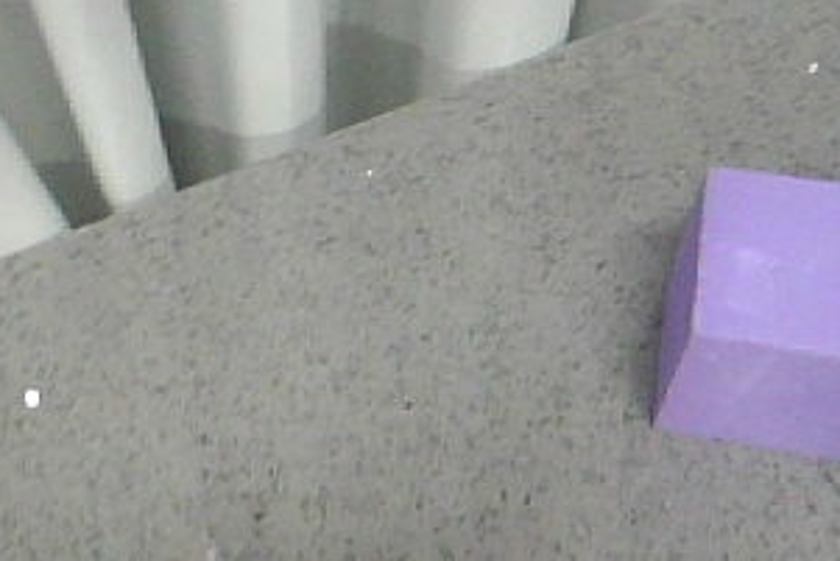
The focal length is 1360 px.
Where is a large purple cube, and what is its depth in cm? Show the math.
Location: (791, 322)
Edges: (776, 448), (811, 179)
Span in pixels = sqrt((811 - 776)^2 + (448 - 179)^2) = 271 px
True span: about 8.0 cm
Depth = focal length * true span / span in pixels = 1360 * 8.0 / 271 = 40.1 cm
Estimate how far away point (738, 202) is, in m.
0.396
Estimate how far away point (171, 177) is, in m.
0.494
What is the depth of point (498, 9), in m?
0.483
